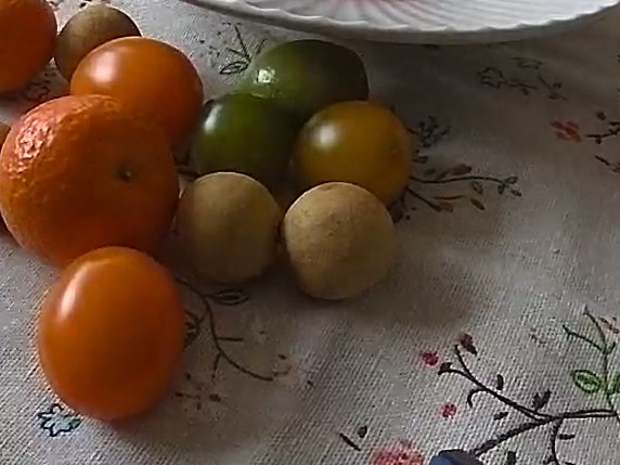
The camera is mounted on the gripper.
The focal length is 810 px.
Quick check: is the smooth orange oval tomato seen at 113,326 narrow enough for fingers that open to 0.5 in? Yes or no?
No.

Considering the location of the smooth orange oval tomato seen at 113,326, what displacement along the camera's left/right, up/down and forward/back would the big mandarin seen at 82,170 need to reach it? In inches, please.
0.3 right / 1.3 down / 0.5 back

